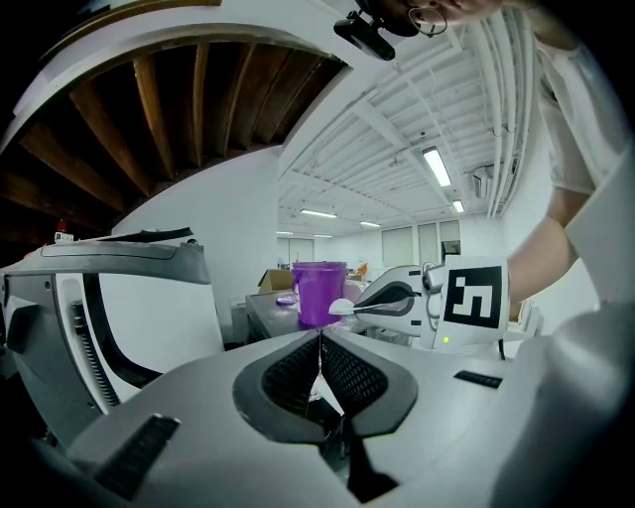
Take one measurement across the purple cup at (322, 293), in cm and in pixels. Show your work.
Real size ≈ 12.3 cm
Endpoints: (297, 295), (343, 293)
Size in pixels = sqrt((343 - 297)^2 + (295 - 293)^2) = 46 px
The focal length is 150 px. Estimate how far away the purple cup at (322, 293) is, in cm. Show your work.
Distance = focal length * real size / size in pixels = 150 * 12.3 / 46 = 40.1 cm
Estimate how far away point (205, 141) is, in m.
0.965
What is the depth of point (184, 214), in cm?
110.3
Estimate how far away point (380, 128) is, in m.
1.294
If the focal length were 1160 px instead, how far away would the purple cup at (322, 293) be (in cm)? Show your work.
Distance = focal length * real size / size in pixels = 1160 * 12.3 / 46 = 310.2 cm
